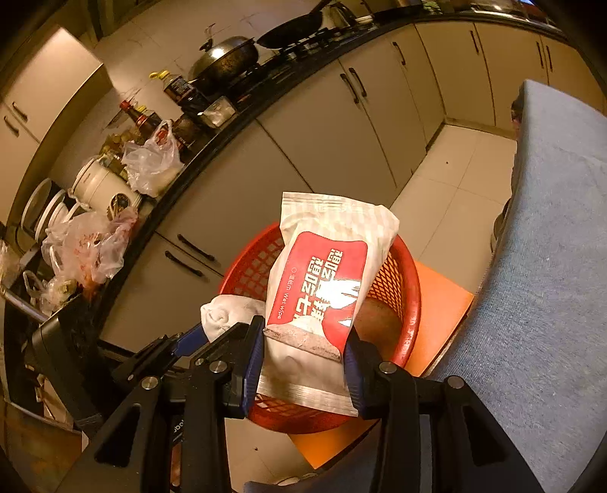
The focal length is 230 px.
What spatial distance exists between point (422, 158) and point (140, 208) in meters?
1.371

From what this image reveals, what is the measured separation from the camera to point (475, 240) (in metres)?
0.771

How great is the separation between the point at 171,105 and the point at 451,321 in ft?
3.866

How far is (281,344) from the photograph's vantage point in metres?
0.104

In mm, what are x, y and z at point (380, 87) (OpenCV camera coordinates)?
(329, -709, 703)

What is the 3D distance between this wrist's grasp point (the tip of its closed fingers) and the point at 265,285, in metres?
0.161

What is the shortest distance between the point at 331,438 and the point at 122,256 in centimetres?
58.4

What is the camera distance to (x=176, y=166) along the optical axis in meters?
0.479

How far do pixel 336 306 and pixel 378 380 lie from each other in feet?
0.132

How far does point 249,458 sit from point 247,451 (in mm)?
40

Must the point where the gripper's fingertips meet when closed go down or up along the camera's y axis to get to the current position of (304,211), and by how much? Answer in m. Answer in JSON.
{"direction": "up", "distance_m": 0.066}

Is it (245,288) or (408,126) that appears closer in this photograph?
(245,288)

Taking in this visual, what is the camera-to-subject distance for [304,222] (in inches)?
5.08

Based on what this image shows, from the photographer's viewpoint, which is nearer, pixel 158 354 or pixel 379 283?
pixel 158 354

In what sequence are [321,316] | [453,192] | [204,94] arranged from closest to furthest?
[321,316], [204,94], [453,192]

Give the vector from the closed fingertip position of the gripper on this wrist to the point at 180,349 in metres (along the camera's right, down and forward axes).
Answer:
(-0.104, 0.040, 0.044)

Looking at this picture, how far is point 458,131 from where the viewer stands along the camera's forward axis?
1.053m

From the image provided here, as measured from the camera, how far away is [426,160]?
110.3cm

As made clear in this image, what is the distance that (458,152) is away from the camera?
1.000 m

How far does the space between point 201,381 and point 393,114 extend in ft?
3.655

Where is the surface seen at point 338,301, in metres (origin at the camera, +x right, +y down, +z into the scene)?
(0.018, 0.018, 0.103)

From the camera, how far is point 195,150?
52.7 centimetres

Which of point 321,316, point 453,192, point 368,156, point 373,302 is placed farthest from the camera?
point 453,192

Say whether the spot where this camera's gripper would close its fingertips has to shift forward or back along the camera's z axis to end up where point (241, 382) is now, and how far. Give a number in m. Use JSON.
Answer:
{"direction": "back", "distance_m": 0.061}

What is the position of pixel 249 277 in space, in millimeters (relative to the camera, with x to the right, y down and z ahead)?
(-59, 18, 269)

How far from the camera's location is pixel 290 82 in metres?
0.521
